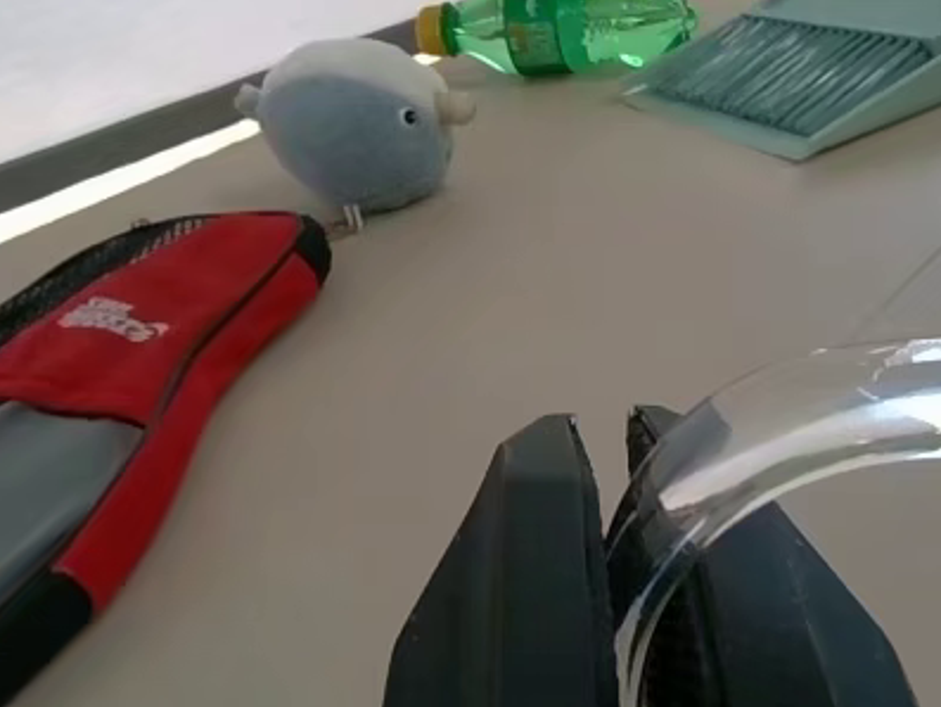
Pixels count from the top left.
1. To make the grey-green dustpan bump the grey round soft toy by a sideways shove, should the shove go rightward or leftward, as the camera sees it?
Leftward.
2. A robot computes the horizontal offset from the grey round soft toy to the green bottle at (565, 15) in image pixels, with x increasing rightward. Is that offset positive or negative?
Positive.
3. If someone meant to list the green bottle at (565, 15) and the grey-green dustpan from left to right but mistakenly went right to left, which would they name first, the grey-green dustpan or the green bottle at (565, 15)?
The grey-green dustpan.
